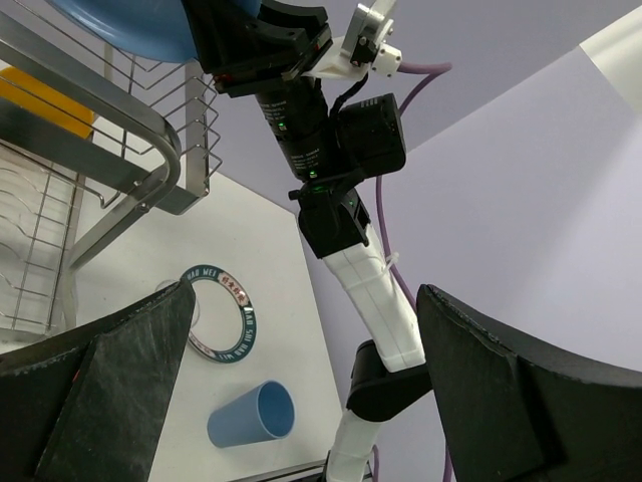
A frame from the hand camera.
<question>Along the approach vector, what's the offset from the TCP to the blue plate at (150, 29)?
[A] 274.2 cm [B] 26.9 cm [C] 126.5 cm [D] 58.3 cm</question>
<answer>[B] 26.9 cm</answer>
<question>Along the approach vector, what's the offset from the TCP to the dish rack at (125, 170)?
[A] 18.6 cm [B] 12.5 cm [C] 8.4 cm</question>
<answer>[B] 12.5 cm</answer>
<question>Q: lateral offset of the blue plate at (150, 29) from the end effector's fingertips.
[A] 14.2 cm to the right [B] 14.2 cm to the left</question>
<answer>[B] 14.2 cm to the left</answer>
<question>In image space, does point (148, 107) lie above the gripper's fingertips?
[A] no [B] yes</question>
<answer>[B] yes</answer>
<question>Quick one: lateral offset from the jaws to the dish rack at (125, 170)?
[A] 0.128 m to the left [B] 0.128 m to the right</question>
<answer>[A] 0.128 m to the left</answer>
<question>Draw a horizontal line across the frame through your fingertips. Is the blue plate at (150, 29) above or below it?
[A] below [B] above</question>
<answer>[B] above</answer>
